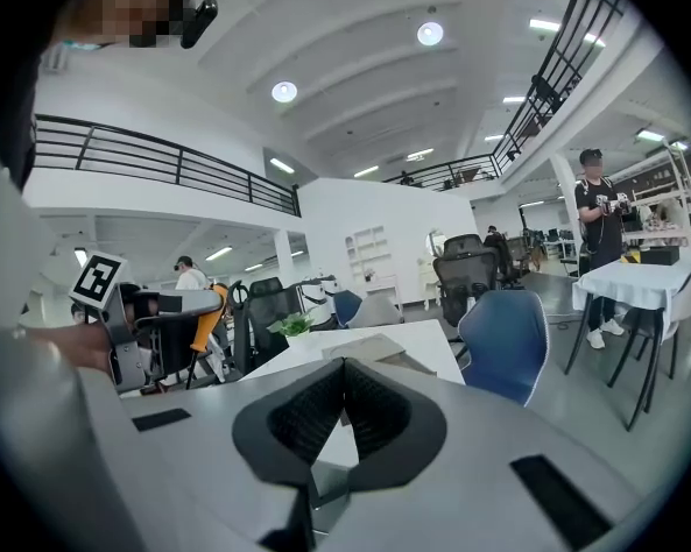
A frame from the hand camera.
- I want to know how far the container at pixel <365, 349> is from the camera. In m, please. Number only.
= 0.54
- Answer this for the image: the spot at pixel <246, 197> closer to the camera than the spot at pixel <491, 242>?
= no
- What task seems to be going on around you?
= Possibly demonstrating tasks with hand-held grippers
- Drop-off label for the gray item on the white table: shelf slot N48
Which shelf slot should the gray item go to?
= It should go to shelf slot N48.
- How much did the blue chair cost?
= I can't tell what the blue chair cost from a photo.
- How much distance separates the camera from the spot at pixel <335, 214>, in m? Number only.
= 4.06
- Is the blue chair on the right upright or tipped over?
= The blue chair is upright.
